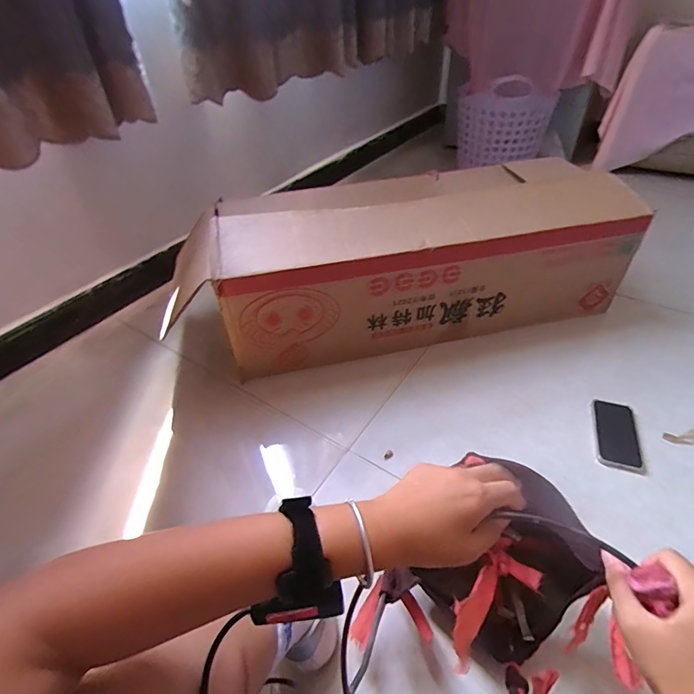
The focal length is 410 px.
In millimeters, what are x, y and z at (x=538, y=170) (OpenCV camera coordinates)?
(490, -452, 1056)

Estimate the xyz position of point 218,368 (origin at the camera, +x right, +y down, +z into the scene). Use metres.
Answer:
(-0.308, 0.053, 0.989)

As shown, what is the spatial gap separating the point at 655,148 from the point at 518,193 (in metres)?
1.164

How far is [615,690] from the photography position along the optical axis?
495mm

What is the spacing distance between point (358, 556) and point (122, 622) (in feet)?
0.479

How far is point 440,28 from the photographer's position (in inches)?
74.17

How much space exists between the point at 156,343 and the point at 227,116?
25.78 inches

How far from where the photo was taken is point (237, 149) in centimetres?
122.2

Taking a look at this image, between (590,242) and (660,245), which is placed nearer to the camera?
(590,242)

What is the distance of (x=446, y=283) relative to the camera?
34.73 inches

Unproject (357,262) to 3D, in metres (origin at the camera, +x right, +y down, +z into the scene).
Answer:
(0.020, -0.164, 0.796)

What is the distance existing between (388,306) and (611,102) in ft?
4.904

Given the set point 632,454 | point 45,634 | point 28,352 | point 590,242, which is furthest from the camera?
point 28,352

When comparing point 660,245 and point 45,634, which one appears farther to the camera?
point 660,245

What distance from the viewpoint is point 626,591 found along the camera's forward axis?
300 mm

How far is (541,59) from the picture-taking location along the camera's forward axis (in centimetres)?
169.4

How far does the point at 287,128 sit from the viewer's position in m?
1.329

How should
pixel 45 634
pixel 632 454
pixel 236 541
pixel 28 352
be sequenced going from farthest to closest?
pixel 28 352 > pixel 632 454 > pixel 236 541 > pixel 45 634

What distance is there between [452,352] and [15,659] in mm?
916

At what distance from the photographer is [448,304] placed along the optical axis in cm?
92.2

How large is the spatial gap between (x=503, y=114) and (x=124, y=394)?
156.3 cm

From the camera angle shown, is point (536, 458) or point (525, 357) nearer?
point (536, 458)

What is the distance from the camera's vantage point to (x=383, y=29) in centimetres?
148.3
